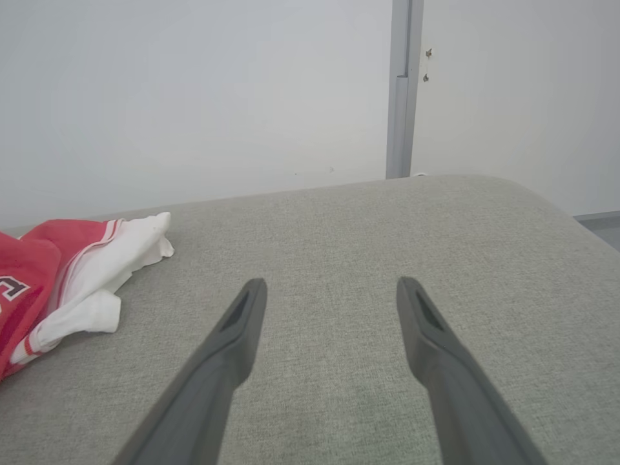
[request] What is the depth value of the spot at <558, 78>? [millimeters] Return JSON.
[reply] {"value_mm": 565}
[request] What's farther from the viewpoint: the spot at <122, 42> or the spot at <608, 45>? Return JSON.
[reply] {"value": "spot at <608, 45>"}
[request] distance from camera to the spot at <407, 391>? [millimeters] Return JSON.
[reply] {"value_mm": 179}
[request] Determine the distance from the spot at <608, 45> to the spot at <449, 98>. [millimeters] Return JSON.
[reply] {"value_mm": 326}
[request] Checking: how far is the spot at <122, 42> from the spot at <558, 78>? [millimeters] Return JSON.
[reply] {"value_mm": 736}
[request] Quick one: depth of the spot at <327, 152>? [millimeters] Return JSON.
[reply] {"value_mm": 567}
